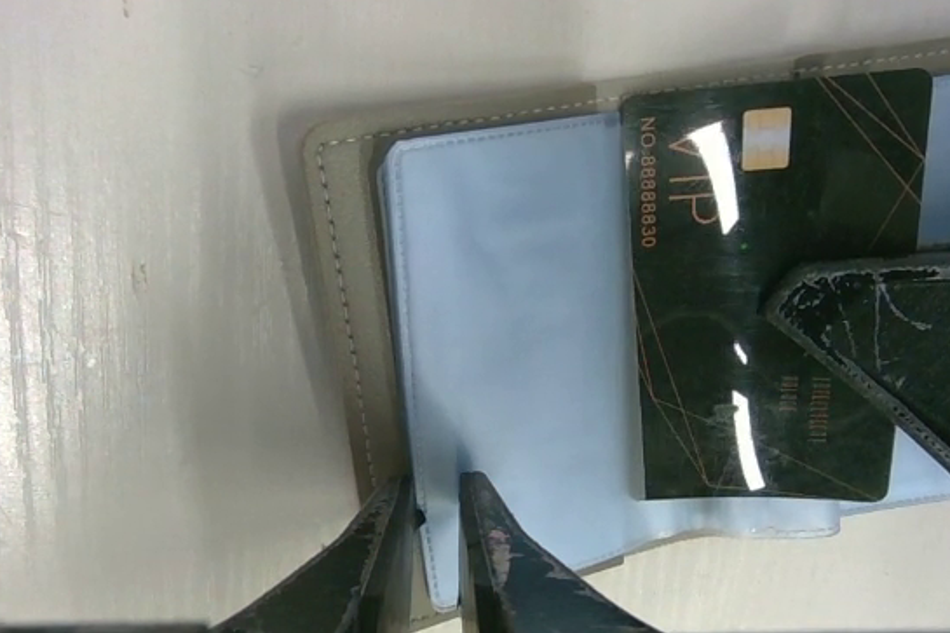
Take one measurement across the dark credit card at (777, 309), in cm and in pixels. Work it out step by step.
Real size ≈ 8.4 cm
Endpoints: (777, 82), (777, 496)
Size in pixels = 496 - 82 = 414 px
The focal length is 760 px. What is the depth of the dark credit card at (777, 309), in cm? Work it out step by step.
Distance = focal length · real size / size in pixels = 760 · 8.4 / 414 = 15.4 cm
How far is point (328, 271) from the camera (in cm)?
13.7
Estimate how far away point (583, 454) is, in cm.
16.4
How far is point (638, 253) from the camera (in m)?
0.15
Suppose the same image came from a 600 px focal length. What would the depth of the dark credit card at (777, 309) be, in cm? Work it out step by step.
Distance = focal length · real size / size in pixels = 600 · 8.4 / 414 = 12.2 cm
